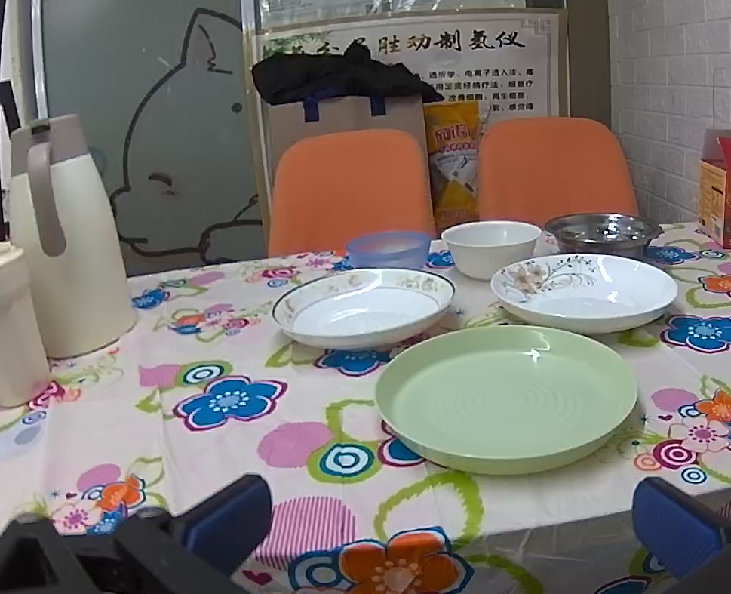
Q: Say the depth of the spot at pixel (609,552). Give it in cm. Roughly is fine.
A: I'd say 27 centimeters.
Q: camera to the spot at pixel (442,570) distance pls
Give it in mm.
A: About 271 millimeters.
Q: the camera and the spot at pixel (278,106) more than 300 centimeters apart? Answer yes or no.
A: No.
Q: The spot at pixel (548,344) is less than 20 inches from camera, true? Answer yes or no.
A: Yes.
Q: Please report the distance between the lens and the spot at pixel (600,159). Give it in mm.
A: I'd estimate 1181 millimeters.
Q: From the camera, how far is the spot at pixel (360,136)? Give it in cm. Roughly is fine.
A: The camera is 122 centimeters from the spot at pixel (360,136).
